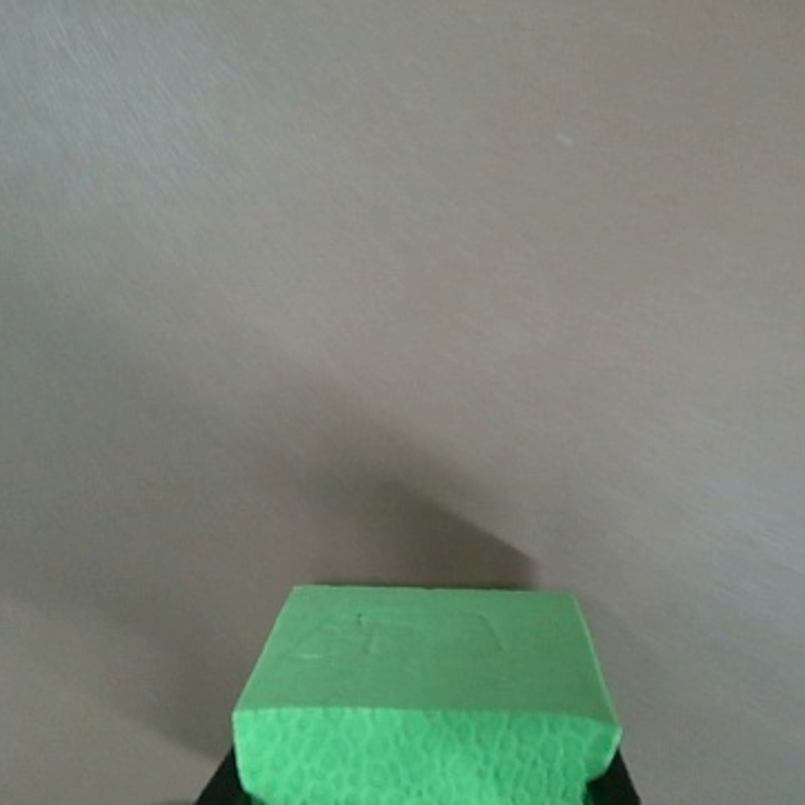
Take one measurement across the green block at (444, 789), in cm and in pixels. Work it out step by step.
Physical size: about 5.1 cm
Edges: (247, 789), (583, 789)
Apparent size = 583 - 247 = 336 px
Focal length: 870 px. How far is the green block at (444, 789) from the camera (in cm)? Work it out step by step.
Depth = focal length * physical size / apparent size = 870 * 5.1 / 336 = 13.2 cm
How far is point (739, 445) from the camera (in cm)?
19.9
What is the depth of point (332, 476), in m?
0.194
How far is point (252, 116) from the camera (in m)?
0.180
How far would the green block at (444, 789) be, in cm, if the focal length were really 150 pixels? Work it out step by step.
Depth = focal length * physical size / apparent size = 150 * 5.1 / 336 = 2.3 cm
